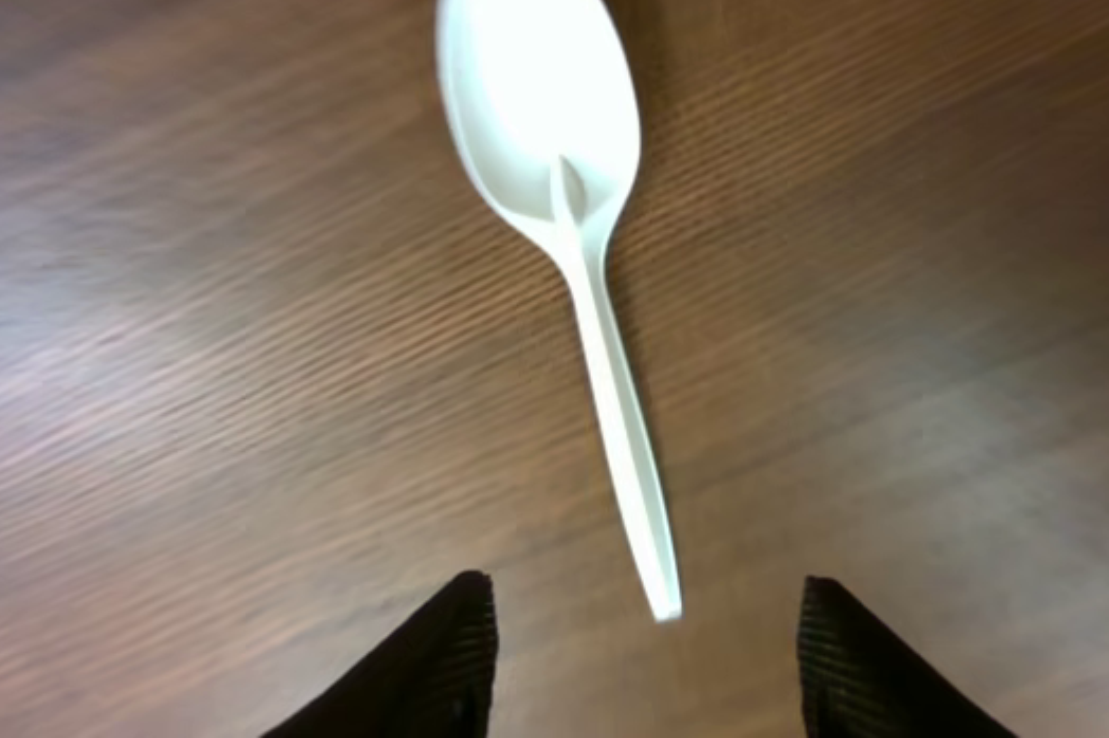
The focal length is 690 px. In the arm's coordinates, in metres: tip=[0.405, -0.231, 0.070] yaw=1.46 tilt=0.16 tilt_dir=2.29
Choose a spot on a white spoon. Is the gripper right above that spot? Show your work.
White spoon: at (536, 83)
Where the gripper would land: (611, 402)
Error right in the picture ≈ -0.015 m
Error up in the picture ≈ 0.072 m
Picture right, in the arm's axes = (cos(yaw), sin(yaw)) = (cos(1.46), sin(1.46)) = (0.111, 0.994)
Picture up, in the arm's axes = (-sin(yaw), cos(yaw)) = (-0.994, 0.111)
Move = error right × picture right + error up × picture up = -0.015 × (0.111, 0.994) + 0.072 × (-0.994, 0.111) = (-0.073, -0.007) m
New position = tip + move = (0.405, -0.231) + (-0.073, -0.007) = (0.332, -0.238) m
Length of the move = √((-0.073)² + (-0.007)²) = 0.073 m
Lined up (within 0.02 m)? 0.073 ≥ 0.02, so no
